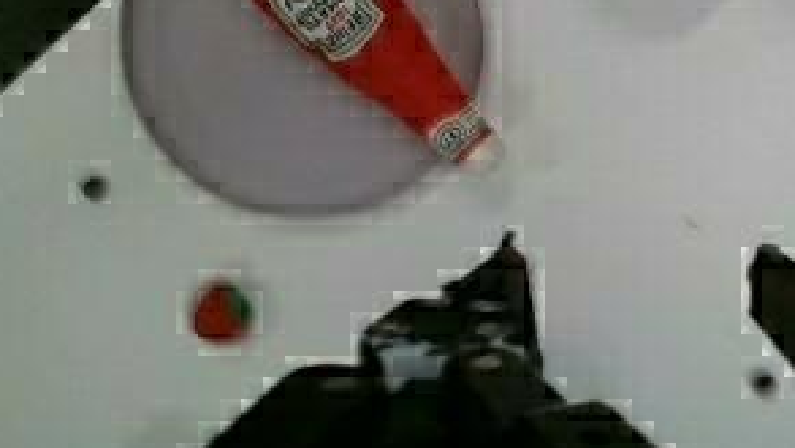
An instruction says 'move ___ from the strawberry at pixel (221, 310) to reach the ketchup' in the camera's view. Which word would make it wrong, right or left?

Left

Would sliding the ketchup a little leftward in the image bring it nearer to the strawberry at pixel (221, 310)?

Yes

